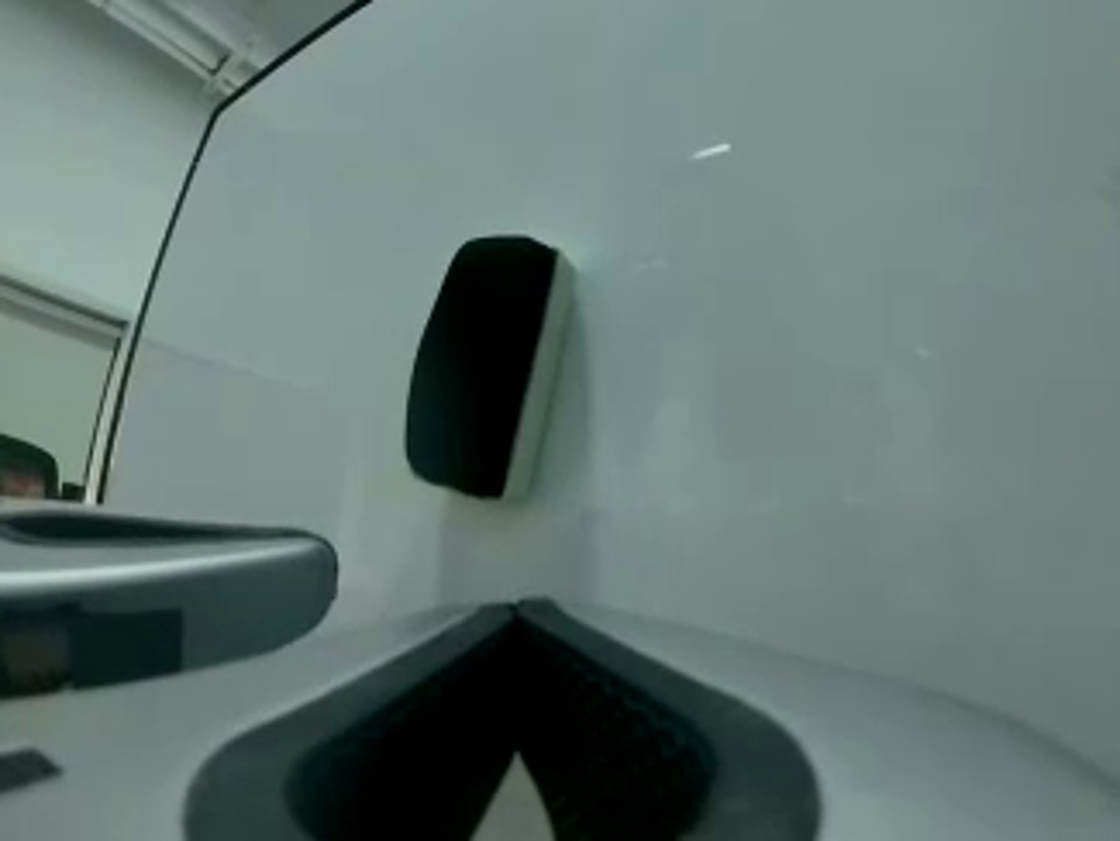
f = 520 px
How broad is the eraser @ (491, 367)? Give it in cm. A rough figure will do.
Around 6 centimeters
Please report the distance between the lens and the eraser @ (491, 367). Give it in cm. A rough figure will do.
Around 21 centimeters
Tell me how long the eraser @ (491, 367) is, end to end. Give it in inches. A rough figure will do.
Around 4 inches
